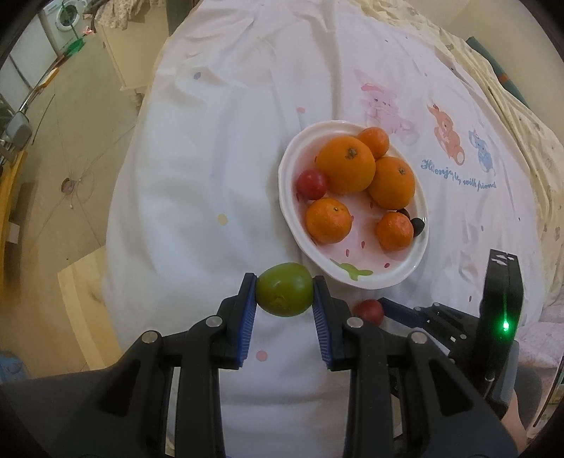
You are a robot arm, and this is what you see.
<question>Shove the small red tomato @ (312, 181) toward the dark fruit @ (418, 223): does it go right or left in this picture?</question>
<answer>right</answer>
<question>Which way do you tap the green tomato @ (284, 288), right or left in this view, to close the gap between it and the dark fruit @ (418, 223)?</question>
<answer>right</answer>
